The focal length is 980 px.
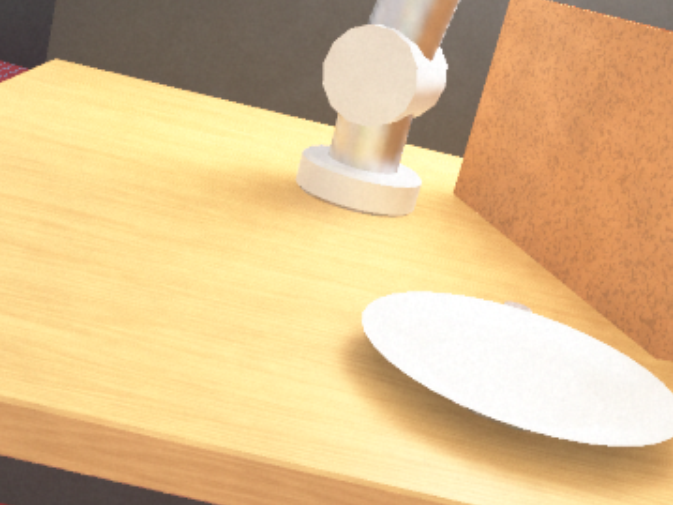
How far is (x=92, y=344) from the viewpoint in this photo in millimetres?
510

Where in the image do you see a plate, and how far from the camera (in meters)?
(522,368), 0.623 meters

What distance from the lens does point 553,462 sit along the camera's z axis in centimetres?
51.9

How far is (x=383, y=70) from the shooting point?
0.867 metres

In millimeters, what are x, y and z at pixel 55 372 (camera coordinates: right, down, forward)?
(-136, 58, 471)

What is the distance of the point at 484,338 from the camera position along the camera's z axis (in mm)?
654

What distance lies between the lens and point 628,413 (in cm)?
58.3

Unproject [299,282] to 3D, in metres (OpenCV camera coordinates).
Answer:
(-0.026, 0.021, 0.682)

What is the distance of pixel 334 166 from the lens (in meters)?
0.897

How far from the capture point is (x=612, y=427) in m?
0.561

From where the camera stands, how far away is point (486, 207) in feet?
3.285
